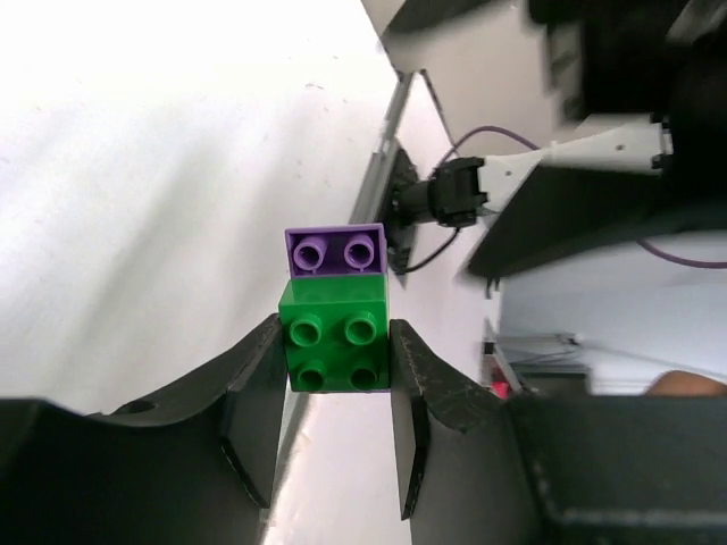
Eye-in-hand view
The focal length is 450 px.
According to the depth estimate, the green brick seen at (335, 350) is 13.4 cm from the camera.
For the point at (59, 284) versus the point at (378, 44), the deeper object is the point at (378, 44).
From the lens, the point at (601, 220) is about 16.4 cm away.
